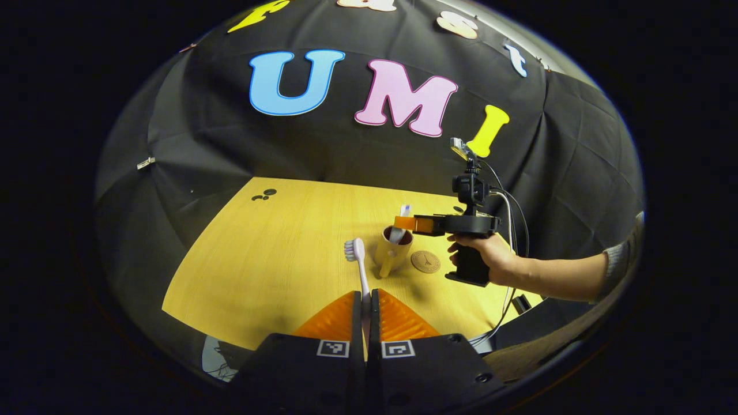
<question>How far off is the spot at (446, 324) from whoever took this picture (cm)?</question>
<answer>30.4 cm.</answer>
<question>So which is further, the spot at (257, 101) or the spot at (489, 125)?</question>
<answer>The spot at (489, 125).</answer>
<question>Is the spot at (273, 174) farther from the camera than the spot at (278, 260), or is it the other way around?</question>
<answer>The spot at (273, 174).</answer>
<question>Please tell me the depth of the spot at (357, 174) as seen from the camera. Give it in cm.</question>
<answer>73.0 cm.</answer>
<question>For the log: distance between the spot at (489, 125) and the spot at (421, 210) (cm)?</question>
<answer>54.8 cm.</answer>
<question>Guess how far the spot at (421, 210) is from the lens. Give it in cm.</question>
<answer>71.2 cm.</answer>
